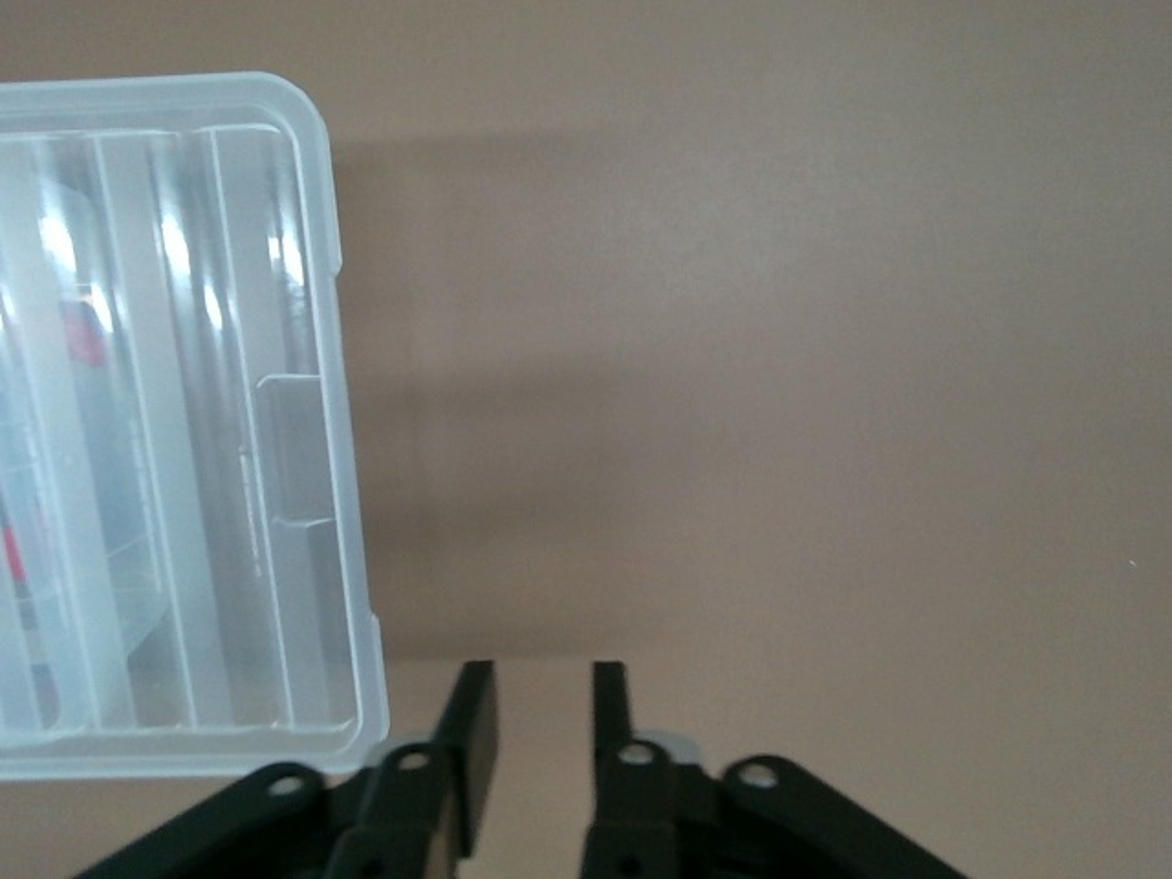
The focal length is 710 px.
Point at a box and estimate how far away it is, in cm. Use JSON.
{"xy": [226, 539], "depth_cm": 46.3}
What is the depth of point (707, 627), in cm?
59.5
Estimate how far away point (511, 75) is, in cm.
51.1
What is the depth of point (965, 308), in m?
0.536
